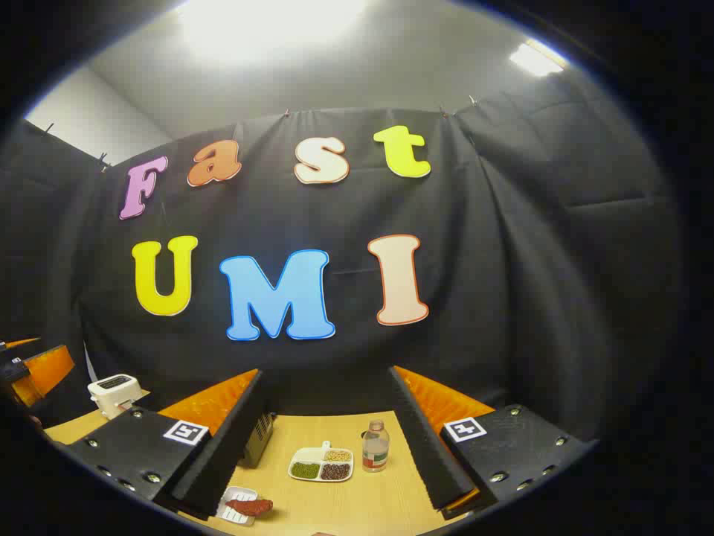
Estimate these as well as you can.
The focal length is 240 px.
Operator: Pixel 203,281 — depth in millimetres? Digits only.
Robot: 656
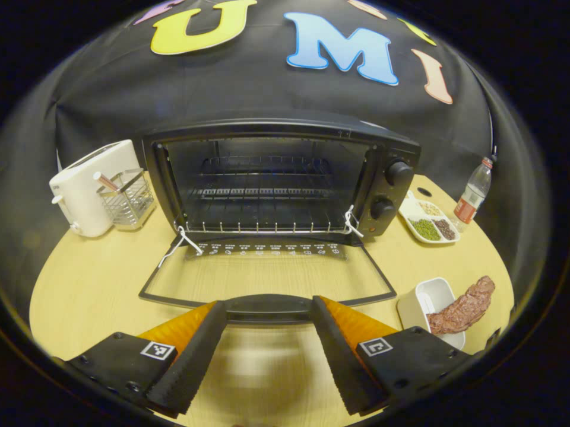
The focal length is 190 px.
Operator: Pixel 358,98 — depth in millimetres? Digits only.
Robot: 431
